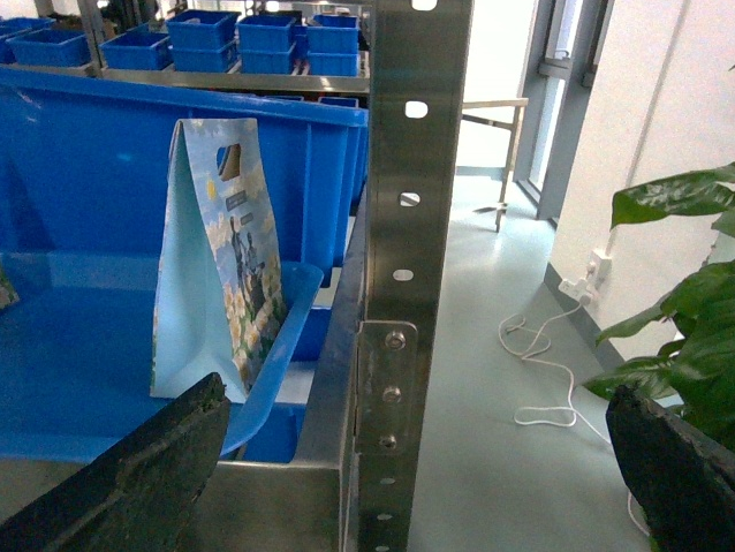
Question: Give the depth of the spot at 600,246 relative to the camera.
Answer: The spot at 600,246 sits about 60.2 in away.

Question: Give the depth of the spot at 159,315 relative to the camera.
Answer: The spot at 159,315 sits about 9.7 in away.

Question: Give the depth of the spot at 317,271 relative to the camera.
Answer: The spot at 317,271 sits about 16.1 in away.

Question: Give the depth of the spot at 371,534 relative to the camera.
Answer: The spot at 371,534 sits about 15.3 in away.

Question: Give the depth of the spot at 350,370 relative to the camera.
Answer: The spot at 350,370 sits about 10.6 in away.

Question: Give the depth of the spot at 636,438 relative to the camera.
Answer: The spot at 636,438 sits about 3.4 in away.

